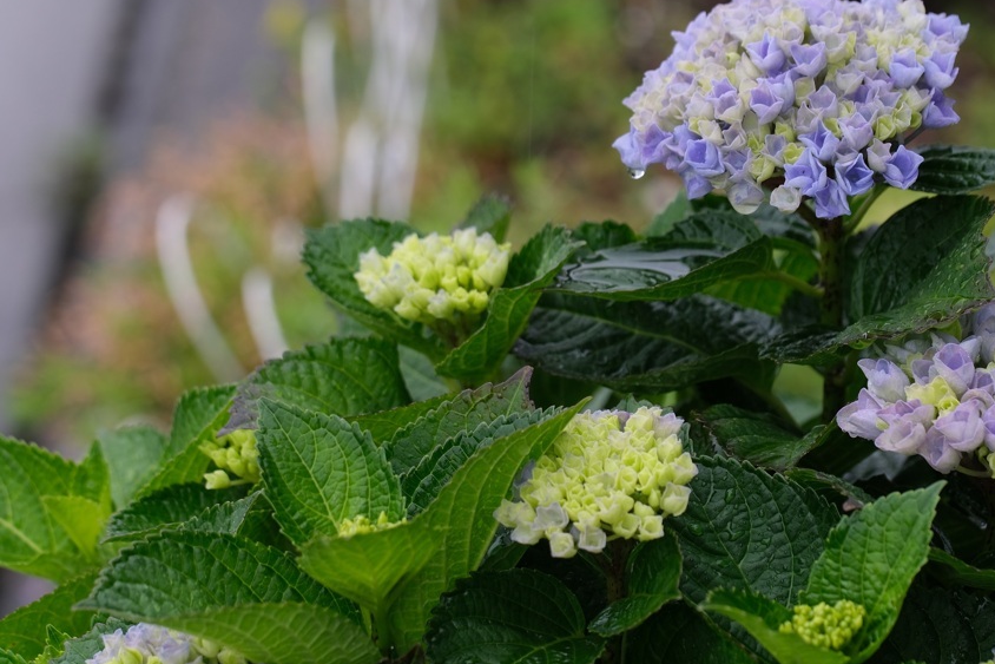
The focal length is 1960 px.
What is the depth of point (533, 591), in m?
0.734
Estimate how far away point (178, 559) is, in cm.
69.9
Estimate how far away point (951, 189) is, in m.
0.819
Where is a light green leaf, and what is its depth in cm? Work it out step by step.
Location: (235, 600)
Endpoints: (111, 564), (377, 651)
Apparent size = sqrt((377 - 111)^2 + (651 - 564)^2) = 280 px
True size ≈ 9.9 cm
Distance from the camera = focal length * true size / apparent size = 1960 * 9.9 / 280 = 69.3 cm
